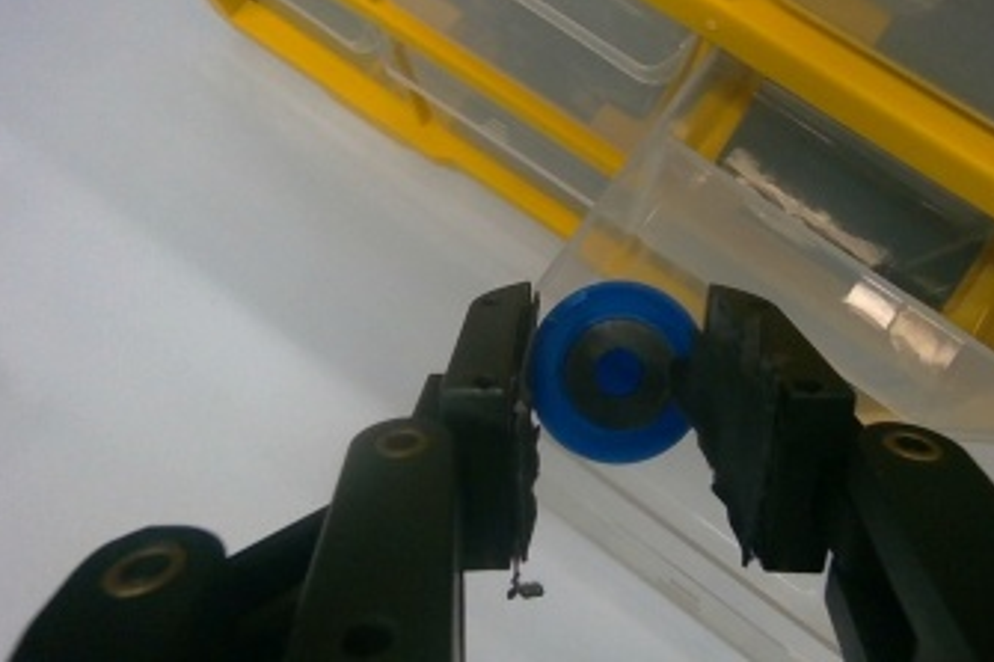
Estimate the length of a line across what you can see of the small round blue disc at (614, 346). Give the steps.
Real size: about 3.2 cm
Edges: (607, 461), (618, 283)
Apparent size = sqrt((618 - 607)^2 + (461 - 283)^2) = 178 px
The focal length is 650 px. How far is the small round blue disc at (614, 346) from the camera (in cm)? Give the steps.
Depth = focal length * real size / apparent size = 650 * 3.2 / 178 = 11.7 cm
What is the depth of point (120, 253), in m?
0.34
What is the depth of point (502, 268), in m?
0.34
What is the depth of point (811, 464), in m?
0.08
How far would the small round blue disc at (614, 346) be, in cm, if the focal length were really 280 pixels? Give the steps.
Depth = focal length * real size / apparent size = 280 * 3.2 / 178 = 5.0 cm
